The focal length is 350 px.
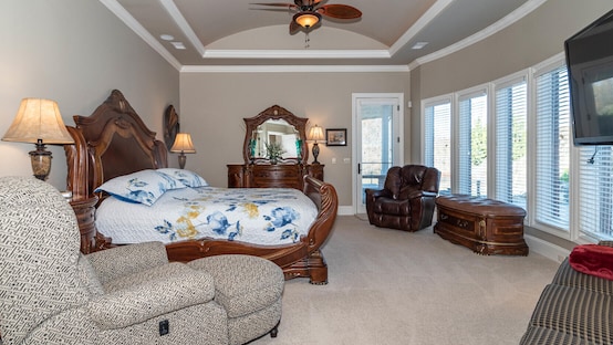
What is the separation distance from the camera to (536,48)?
398 cm

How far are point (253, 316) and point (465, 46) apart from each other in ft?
16.5

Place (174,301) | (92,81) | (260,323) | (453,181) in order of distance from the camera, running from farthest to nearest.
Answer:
(453,181) > (92,81) > (260,323) > (174,301)

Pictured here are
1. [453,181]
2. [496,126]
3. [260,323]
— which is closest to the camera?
[260,323]

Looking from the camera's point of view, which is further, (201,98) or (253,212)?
(201,98)

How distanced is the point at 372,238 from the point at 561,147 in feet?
7.77

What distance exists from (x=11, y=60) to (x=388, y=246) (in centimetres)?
412

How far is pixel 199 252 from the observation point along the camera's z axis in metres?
2.97

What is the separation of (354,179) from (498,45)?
3164 mm

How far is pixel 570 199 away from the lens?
3.57m

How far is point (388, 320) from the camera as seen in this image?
2.46 metres

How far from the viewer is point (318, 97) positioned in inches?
258

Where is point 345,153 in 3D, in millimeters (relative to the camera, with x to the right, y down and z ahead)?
(740, -372, 6651)

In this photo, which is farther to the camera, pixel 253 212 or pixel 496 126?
pixel 496 126

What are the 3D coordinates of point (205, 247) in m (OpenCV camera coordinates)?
(-0.87, 0.64, 2.97)

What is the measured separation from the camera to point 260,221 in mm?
3010

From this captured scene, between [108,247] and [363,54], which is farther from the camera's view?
[363,54]

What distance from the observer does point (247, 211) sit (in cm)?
304

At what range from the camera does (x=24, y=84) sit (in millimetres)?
2501

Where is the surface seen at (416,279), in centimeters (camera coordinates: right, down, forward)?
(100, 97, 326)

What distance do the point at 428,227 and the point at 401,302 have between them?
9.65 ft

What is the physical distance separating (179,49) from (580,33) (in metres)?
4.91

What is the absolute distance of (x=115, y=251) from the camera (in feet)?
6.79
